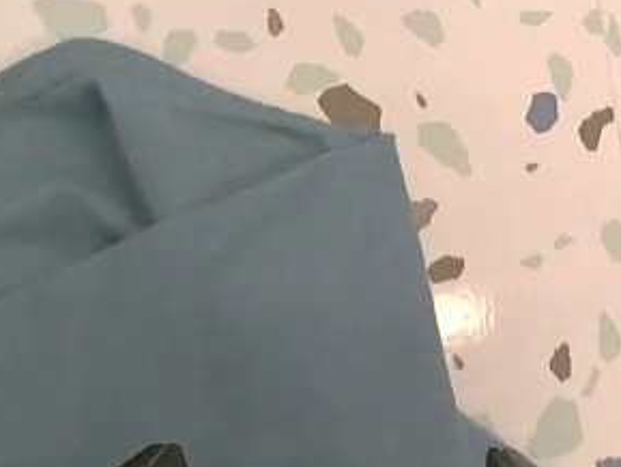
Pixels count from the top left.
For this image, determine the depth of the surface at (319, 65). 272 mm.
How far away does the surface at (243, 442) sit from the point where this was shot? 241 mm.
What's the distance from my viewpoint to the surface at (366, 250)? 262 mm.
Can you measure the surface at (235, 244) to the surface at (319, 65)? 64 mm.
Give the depth of the surface at (323, 168) relative to the camera. 263 mm.
Depth estimate for the surface at (430, 403), please. 259 mm.
